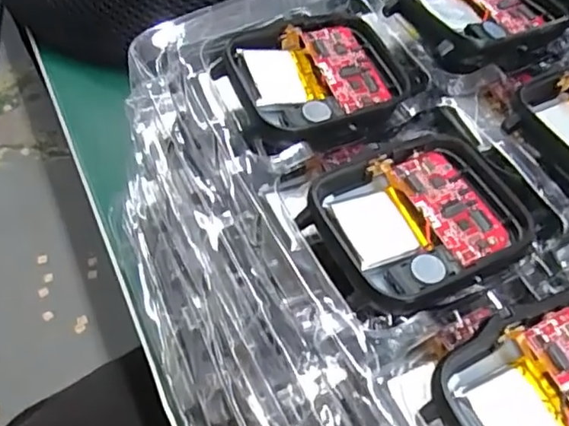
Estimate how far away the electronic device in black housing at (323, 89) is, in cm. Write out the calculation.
Opposite edges: (225, 73), (423, 73)
Physical span: about 5.2 cm
Span in pixels = 423 - 225 = 198 px
Focal length: about 600 px
Distance from the camera = focal length * physical span / span in pixels = 600 * 5.2 / 198 = 15.8 cm
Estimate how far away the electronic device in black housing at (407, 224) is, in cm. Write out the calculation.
Opposite edges: (334, 263), (499, 176)
Physical span: about 4.2 cm
Span in pixels = sqrt((499 - 334)^2 + (263 - 176)^2) = 187 px
Distance from the camera = focal length * physical span / span in pixels = 600 * 4.2 / 187 = 13.5 cm
